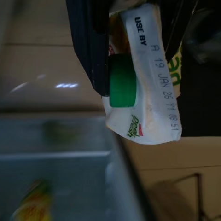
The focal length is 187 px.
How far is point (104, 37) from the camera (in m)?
0.064
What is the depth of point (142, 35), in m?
0.066
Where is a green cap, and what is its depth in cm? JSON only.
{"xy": [122, 82], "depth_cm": 7.8}
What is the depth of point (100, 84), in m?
0.080
